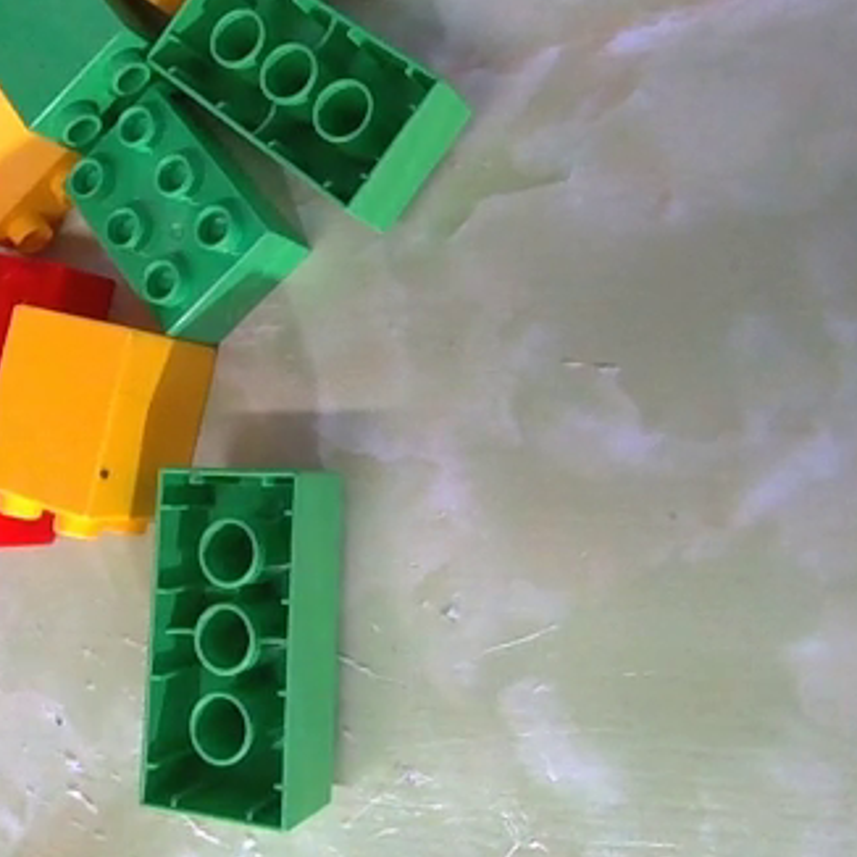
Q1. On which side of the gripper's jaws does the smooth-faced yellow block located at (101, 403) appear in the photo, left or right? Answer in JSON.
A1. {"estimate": "left"}

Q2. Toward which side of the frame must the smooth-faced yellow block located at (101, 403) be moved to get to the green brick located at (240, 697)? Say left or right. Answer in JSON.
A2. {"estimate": "right"}

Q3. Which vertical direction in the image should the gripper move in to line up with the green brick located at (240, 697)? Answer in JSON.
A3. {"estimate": "down"}

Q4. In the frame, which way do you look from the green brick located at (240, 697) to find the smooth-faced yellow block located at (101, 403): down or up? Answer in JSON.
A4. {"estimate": "up"}

